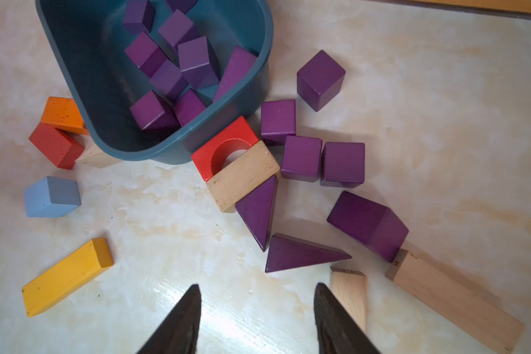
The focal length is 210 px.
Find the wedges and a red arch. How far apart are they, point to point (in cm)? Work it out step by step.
Wedges: pixel (258, 214), depth ≈ 16.4 cm
Red arch: pixel (224, 147), depth ≈ 18.8 cm
Difference across the image ≈ 6.1 cm
Depth difference = 18.8 - 16.4 = 2.4 cm
Straight-line distance = √(difference across the image² + depth difference²) = √(6.1² + 2.4²) = 6.6 cm
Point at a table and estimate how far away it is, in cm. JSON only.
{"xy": [438, 96], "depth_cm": 18.2}
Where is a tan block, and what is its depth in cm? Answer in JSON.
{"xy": [243, 179], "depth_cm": 17.1}
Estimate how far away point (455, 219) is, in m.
0.164
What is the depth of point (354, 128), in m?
0.191
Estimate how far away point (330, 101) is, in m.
0.200
